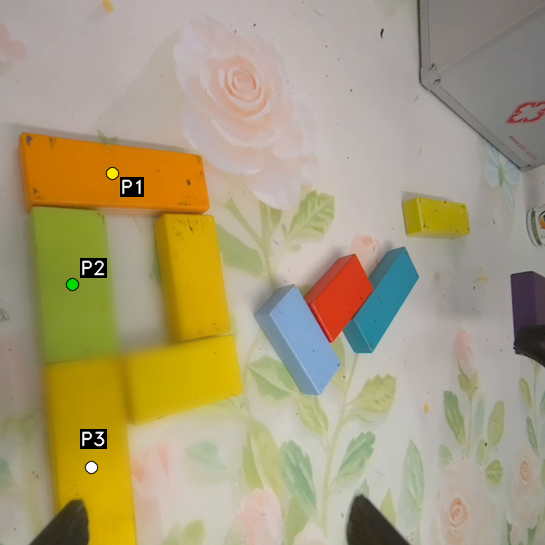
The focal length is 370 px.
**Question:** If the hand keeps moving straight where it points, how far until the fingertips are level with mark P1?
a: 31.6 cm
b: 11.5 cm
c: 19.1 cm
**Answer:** b

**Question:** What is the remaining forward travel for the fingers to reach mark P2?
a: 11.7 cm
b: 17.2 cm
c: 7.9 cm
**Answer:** c

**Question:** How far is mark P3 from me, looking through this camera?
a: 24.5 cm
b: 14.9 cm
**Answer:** b

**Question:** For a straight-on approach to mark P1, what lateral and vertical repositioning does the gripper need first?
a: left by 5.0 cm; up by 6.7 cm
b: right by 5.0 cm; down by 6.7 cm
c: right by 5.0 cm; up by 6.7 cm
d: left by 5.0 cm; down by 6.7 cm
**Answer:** a

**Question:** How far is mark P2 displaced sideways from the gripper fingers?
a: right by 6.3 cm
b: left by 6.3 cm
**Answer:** b

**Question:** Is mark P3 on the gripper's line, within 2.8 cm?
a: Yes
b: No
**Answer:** b

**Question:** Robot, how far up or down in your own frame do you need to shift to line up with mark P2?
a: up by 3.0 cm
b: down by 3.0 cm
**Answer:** a

